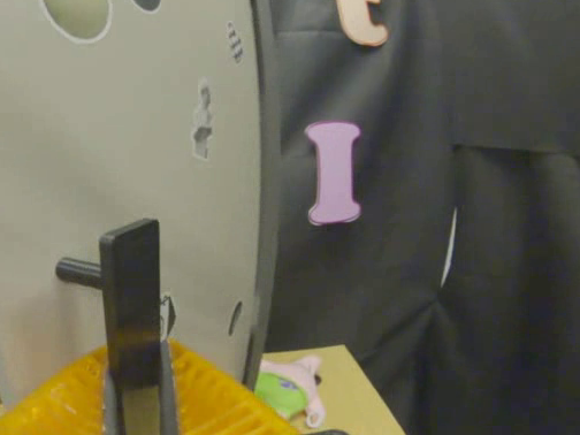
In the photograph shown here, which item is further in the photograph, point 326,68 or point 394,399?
point 394,399

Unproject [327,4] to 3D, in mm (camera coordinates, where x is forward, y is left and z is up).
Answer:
(919, -173, 670)

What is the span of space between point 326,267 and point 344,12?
822 mm

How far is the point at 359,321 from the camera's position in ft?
3.773

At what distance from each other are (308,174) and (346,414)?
66.8cm

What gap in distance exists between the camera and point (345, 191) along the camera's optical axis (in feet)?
3.369

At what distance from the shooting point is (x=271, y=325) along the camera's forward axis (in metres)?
1.068

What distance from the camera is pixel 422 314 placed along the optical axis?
1.206m

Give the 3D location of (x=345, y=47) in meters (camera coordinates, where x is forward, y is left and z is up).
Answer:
(0.954, -0.198, 0.519)

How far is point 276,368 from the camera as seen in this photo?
736mm

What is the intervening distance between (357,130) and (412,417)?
45.86 inches

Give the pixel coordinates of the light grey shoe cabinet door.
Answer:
(90, 173)

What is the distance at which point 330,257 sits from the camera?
106.1 centimetres

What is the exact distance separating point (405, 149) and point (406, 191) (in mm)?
136

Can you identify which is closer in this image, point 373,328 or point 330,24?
point 330,24

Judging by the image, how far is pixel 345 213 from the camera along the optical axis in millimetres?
1041

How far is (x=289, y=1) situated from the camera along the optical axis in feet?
2.933
